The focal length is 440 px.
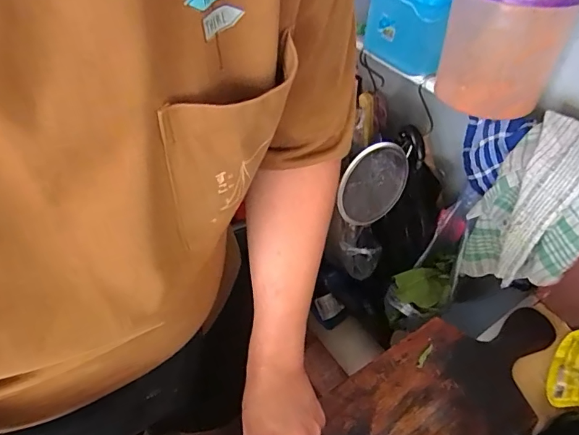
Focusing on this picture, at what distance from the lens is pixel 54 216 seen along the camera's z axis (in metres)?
0.23

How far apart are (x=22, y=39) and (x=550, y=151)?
0.52 m

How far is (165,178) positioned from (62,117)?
2.45 inches

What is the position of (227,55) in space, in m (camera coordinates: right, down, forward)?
(-0.034, -0.088, 0.257)

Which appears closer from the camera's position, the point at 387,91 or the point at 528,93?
the point at 528,93

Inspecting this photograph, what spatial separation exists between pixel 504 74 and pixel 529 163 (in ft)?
0.36

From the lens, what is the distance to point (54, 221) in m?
0.23

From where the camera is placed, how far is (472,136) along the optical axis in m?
0.59

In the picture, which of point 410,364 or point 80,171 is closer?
point 80,171

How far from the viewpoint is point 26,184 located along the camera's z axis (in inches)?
8.41

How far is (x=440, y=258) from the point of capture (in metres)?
0.76

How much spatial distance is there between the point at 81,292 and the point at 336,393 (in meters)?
0.37

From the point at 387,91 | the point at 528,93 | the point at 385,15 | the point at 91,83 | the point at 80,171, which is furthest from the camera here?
the point at 387,91

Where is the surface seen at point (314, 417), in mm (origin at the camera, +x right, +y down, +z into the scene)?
(26, 205, 430)

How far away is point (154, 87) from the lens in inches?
8.66

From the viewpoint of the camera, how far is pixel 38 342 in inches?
9.90

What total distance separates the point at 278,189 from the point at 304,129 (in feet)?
0.22

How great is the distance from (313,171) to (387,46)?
13.19 inches

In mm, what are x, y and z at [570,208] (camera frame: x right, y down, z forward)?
(334, -10, 507)

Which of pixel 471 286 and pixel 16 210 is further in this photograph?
pixel 471 286

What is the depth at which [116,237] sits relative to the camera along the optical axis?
25.4 cm

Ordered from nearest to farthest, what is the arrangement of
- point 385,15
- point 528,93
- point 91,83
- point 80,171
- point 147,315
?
point 91,83 < point 80,171 < point 147,315 < point 528,93 < point 385,15

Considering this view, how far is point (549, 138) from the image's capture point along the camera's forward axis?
0.51m
